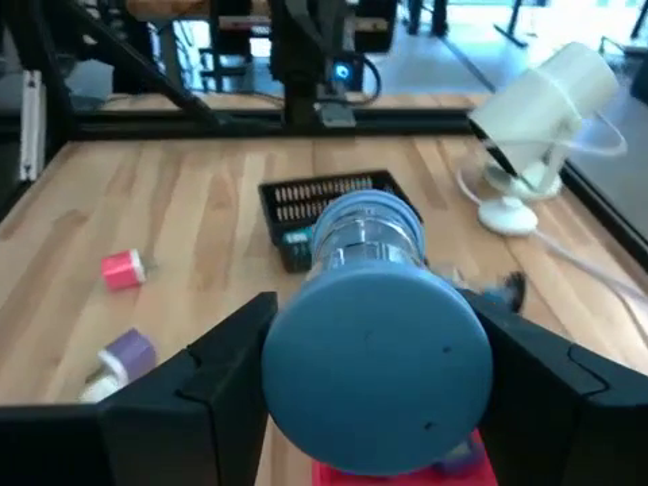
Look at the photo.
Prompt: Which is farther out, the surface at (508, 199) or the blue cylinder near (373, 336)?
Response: the surface at (508, 199)

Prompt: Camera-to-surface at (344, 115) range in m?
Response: 0.709 meters

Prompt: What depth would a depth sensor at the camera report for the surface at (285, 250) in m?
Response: 0.435 meters

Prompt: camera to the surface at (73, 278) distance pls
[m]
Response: 0.448 meters

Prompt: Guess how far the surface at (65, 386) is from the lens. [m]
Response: 0.355 meters

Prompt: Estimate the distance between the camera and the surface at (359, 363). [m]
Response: 0.080 meters

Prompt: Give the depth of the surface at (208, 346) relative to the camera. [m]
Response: 0.075 meters

